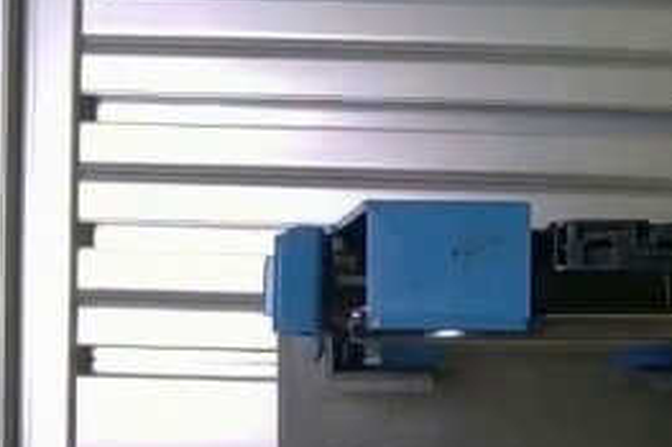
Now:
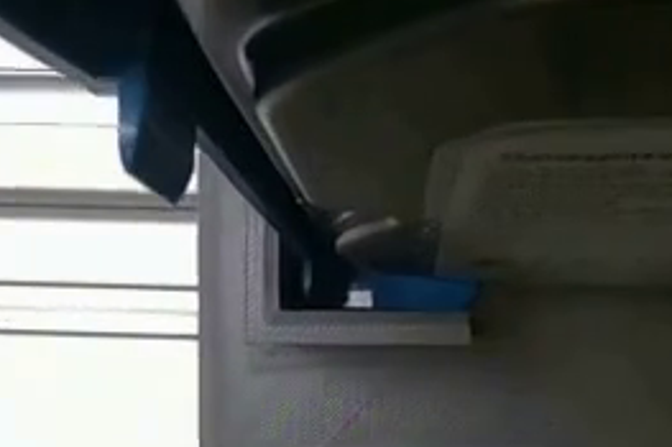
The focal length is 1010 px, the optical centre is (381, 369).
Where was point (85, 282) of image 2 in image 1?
[207, 347]
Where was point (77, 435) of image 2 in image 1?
[202, 439]
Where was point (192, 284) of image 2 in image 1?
[272, 349]
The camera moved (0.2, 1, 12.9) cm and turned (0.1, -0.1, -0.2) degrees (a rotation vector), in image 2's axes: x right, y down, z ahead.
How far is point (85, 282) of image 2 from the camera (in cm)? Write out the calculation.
Same point in image 1: (207, 347)
Lens distortion: small
With the camera's turn undone = (207, 347) rotated by (-0.1, 0.1, 0.2) degrees = (209, 348)
Shift in x = 209 - 85 = 124 px
Pixels from centre = 209 - 381 = -172 px
Depth = (focal length * move right - pixels from centre * move ahead) / shift = (1010 * 0.2 - (-172) * 12.9) / 124 = (202 - (-2218.8)) / 124 = 2420.8 / 124 = 19.5 cm
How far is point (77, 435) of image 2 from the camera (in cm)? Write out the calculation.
Same point in image 1: (202, 439)
Lens distortion: small
With the camera's turn undone = (202, 439) rotated by (-0.1, 0.1, 0.2) degrees = (204, 440)
Shift in x = 204 - 77 = 127 px
Pixels from centre = 204 - 381 = -177 px
Depth = (focal length * move right - pixels from centre * move ahead) / shift = (1010 * 0.2 - (-177) * 12.9) / 127 = (202 - (-2283.3)) / 127 = 2485.3 / 127 = 19.6 cm
